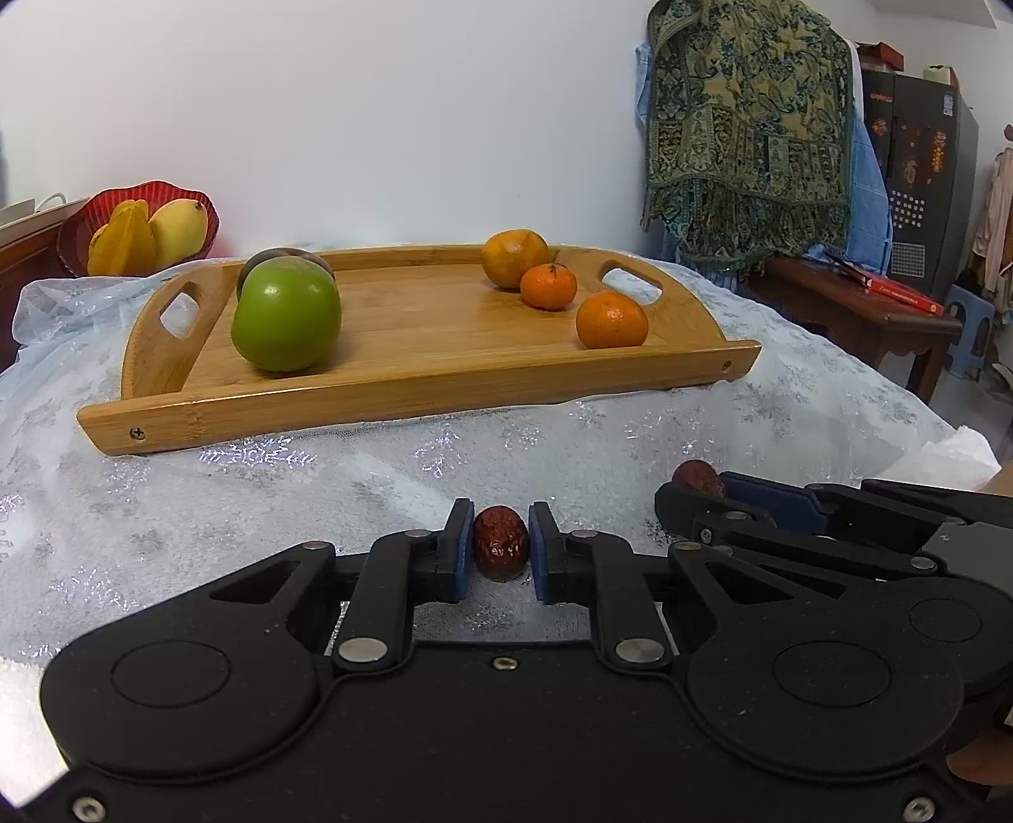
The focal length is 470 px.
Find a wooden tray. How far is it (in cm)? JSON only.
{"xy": [406, 393], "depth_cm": 20.3}
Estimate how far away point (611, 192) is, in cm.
78.1
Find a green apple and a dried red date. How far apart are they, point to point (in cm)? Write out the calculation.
Green apple: at (287, 315), depth ≈ 20.1 cm
Dried red date: at (501, 549), depth ≈ 12.8 cm
Offset across the image ≈ 12.9 cm
Depth offset = 20.1 − 12.8 = 7.3 cm
Total distance = √(offset across the image² + depth offset²) = √(12.9² + 7.3²) = 14.8 cm
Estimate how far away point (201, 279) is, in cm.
30.2
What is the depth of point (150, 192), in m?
0.458
